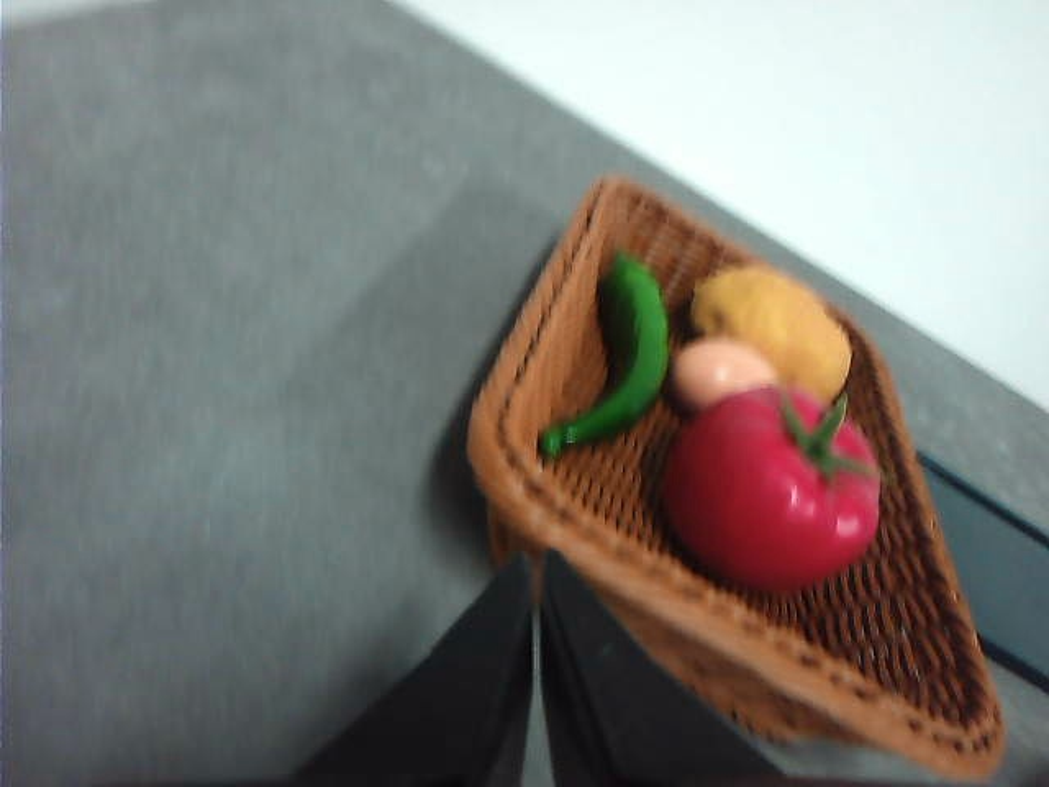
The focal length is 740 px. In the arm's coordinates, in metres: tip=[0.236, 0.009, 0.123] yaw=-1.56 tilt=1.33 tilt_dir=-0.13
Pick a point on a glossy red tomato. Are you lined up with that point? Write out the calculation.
Glossy red tomato: pixel (771, 487)
Going straight down, the gripper lands: below the image
Offset right in the image ≈ 0.115 m
Offset up in the image ≈ 0.112 m
Image right, in the arm's axes = (cos(yaw), sin(yaw)) = (cos(-1.56), sin(-1.56)) = (0.011, -1.000)
Image up, in the arm's axes = (-sin(yaw), cos(yaw)) = (1.000, 0.011)
Move = offset right * image right + offset up * image up = 0.115 * (0.011, -1.000) + 0.112 * (1.000, 0.011) = (0.113, -0.114) m
Target = tip + move = (0.236, 0.009) + (0.113, -0.114) = (0.349, -0.105) m
Length of the move = sqrt(0.113^2 + (-0.114)^2) = 0.161 m
Lined up (within 0.02 m)? 0.161 >= 0.02, so no
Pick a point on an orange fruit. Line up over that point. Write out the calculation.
Orange fruit: pixel (774, 325)
Going straight down, the gripper lands: below the image
Offset right in the image ≈ 0.159 m
Offset up in the image ≈ 0.252 m
Image right, in the arm's axes = (cos(yaw), sin(yaw)) = (cos(-1.56), sin(-1.56)) = (0.011, -1.000)
Image up, in the arm's axes = (-sin(yaw), cos(yaw)) = (1.000, 0.011)
Move = offset right * image right + offset up * image up = 0.159 * (0.011, -1.000) + 0.252 * (1.000, 0.011) = (0.254, -0.156) m
Target = tip + move = (0.236, 0.009) + (0.254, -0.156) = (0.490, -0.147) m
Length of the move = sqrt(0.254^2 + (-0.156)^2) = 0.298 m
Lined up to begin with (within 0.02 m)? 0.298 >= 0.02, so no
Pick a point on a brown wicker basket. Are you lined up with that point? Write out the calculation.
Brown wicker basket: pixel (541, 492)
Going straight down, the gripper lands: below the image
Offset right in the image ≈ 0.026 m
Offset up in the image ≈ 0.072 m
Image right, in the arm's axes = (cos(yaw), sin(yaw)) = (cos(-1.56), sin(-1.56)) = (0.011, -1.000)
Image up, in the arm's axes = (-sin(yaw), cos(yaw)) = (1.000, 0.011)
Move = offset right * image right + offset up * image up = 0.026 * (0.011, -1.000) + 0.072 * (1.000, 0.011) = (0.072, -0.025) m
Target = tip + move = (0.236, 0.009) + (0.072, -0.025) = (0.308, -0.016) m
Length of the move = sqrt(0.072^2 + (-0.025)^2) = 0.076 m
Lined up (within 0.02 m)? 0.076 >= 0.02, so no
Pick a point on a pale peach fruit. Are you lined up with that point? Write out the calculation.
Pale peach fruit: pixel (717, 371)
Going straight down, the gripper lands: below the image
Offset right in the image ≈ 0.127 m
Offset up in the image ≈ 0.214 m
Image right, in the arm's axes = (cos(yaw), sin(yaw)) = (cos(-1.56), sin(-1.56)) = (0.011, -1.000)
Image up, in the arm's axes = (-sin(yaw), cos(yaw)) = (1.000, 0.011)
Move = offset right * image right + offset up * image up = 0.127 * (0.011, -1.000) + 0.214 * (1.000, 0.011) = (0.215, -0.125) m
Target = tip + move = (0.236, 0.009) + (0.215, -0.125) = (0.451, -0.116) m
Length of the move = sqrt(0.215^2 + (-0.125)^2) = 0.249 m
Lined up (within 0.02 m)? 0.249 >= 0.02, so no
